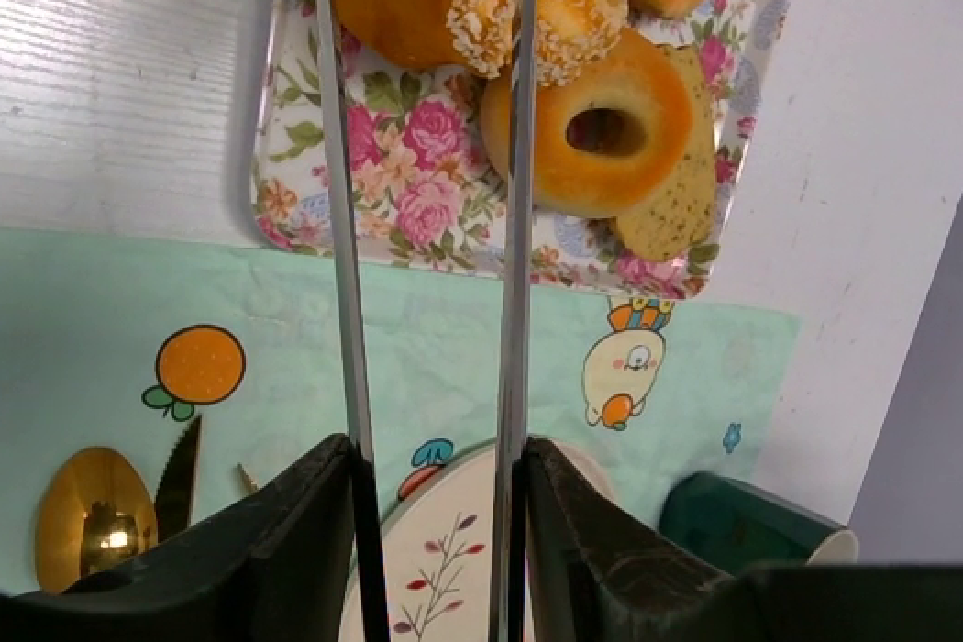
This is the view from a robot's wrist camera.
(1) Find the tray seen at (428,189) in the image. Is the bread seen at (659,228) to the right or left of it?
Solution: Right.
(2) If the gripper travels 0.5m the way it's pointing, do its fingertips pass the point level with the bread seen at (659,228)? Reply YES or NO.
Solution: YES.
